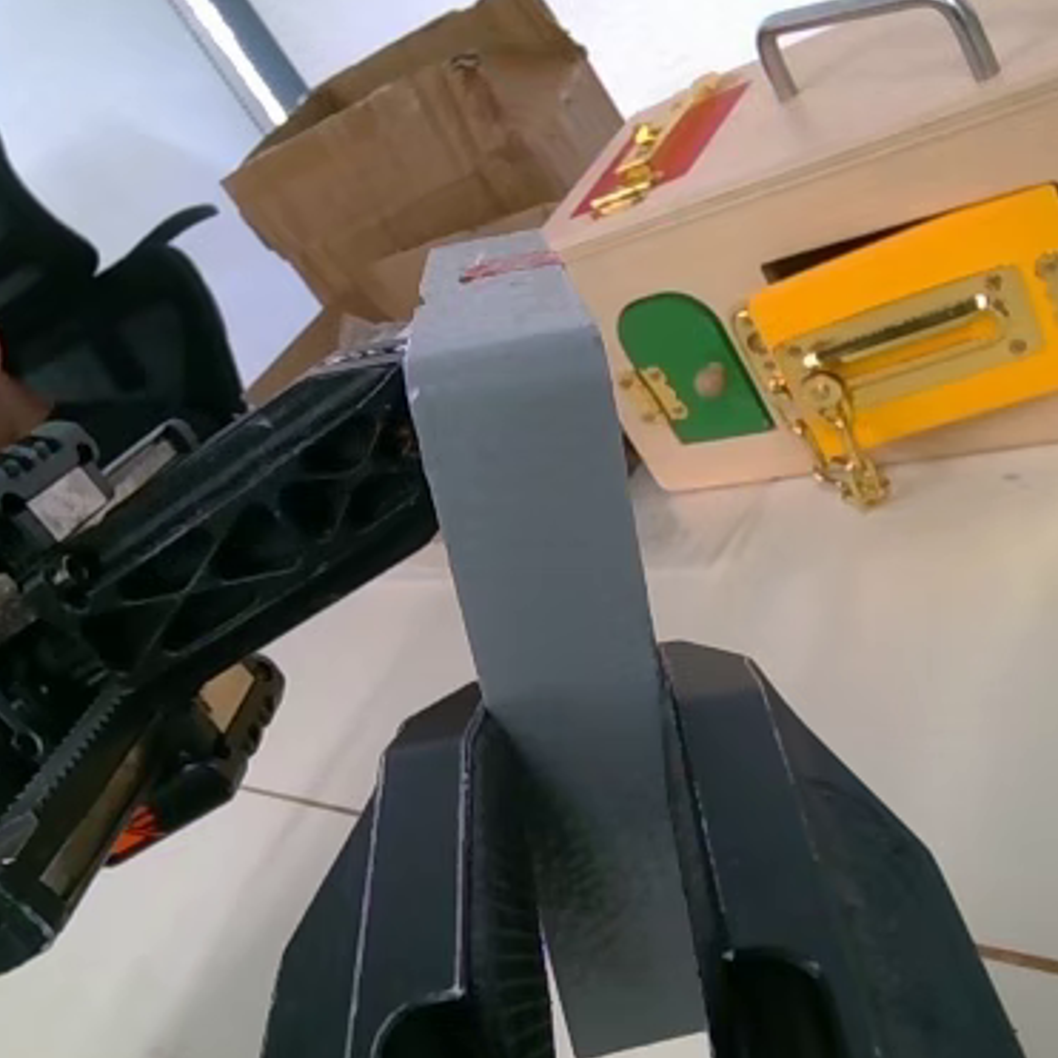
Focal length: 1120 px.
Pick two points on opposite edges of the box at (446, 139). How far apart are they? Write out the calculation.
Actual span ≈ 20.5 cm
Edges: (285, 259), (576, 43)
Span in the image = √((576 - 285)² + (259 - 43)²) = 362 px
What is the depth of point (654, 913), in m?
0.097
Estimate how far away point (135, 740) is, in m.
0.155
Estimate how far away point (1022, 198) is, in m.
0.310
